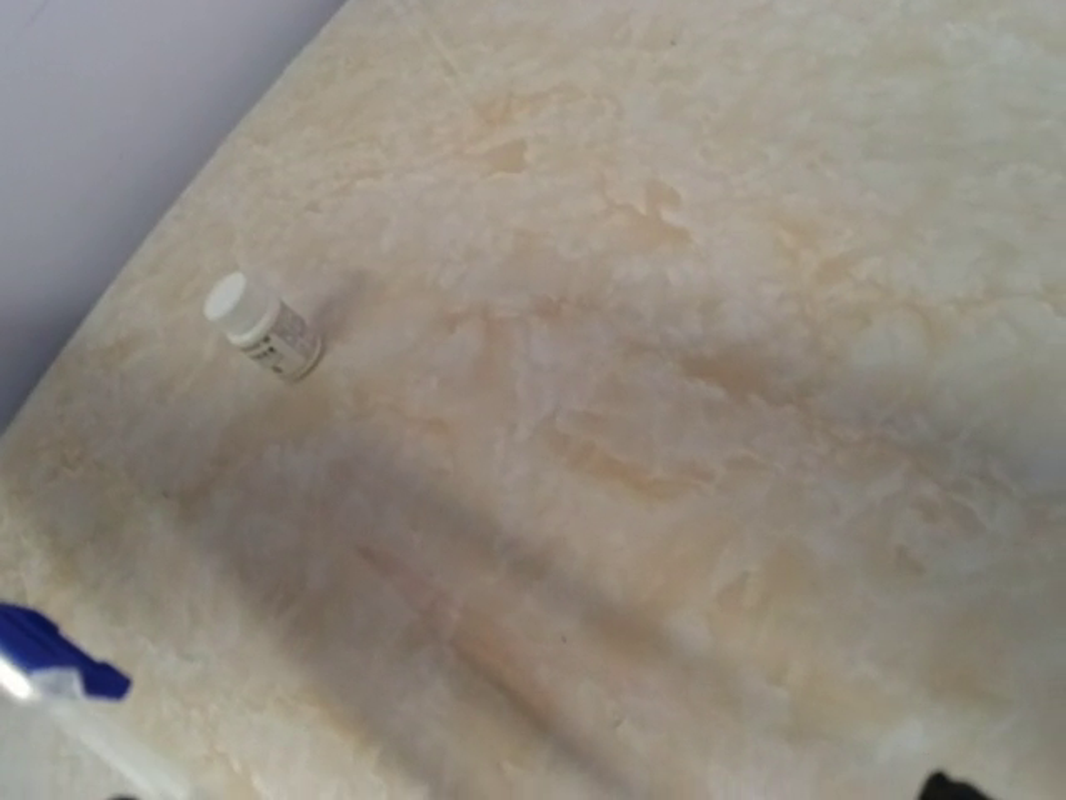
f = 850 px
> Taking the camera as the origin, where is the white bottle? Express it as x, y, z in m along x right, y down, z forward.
-0.126, -0.032, 0.421
